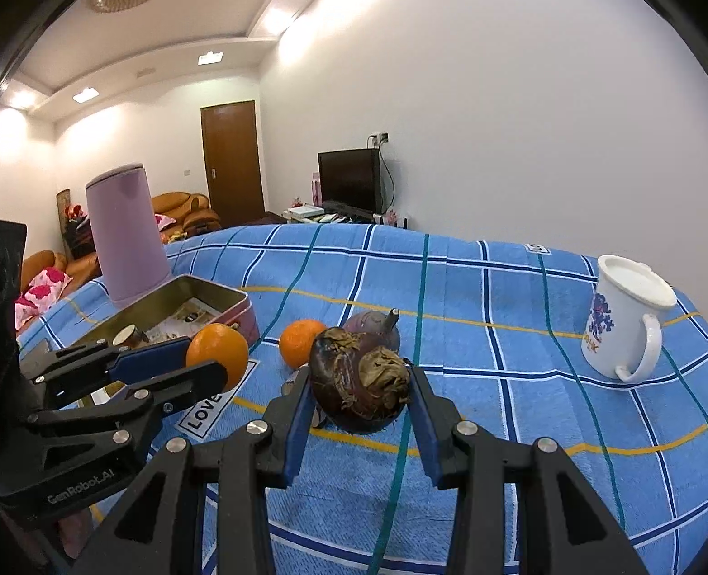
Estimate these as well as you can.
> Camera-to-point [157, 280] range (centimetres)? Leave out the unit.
39.5
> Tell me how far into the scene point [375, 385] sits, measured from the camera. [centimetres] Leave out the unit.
9.4
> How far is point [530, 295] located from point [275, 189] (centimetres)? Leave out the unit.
399.1
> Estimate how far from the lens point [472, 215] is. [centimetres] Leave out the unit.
131.9
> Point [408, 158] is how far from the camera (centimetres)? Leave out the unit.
156.6
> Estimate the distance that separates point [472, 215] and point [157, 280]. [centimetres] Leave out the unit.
137.6
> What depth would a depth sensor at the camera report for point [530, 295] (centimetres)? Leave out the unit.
27.5
